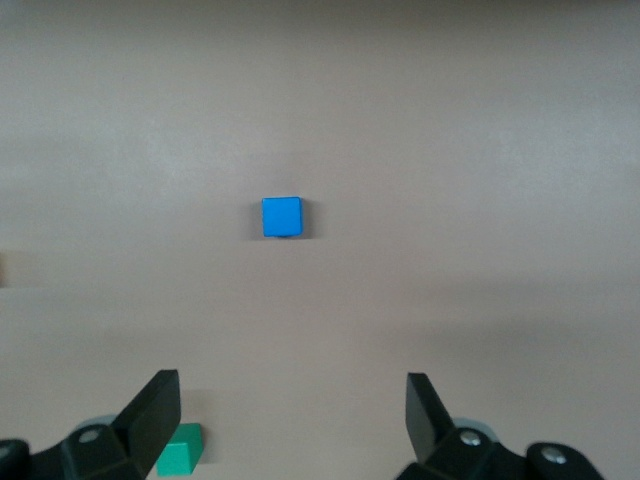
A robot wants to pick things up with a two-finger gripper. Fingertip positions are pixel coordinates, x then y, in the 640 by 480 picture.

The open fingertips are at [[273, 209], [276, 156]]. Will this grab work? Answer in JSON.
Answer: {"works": false, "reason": "finger_hits_object"}

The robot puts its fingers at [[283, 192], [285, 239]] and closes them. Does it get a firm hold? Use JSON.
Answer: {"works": true}

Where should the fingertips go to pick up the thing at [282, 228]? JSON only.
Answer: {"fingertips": [[258, 216], [311, 216]]}

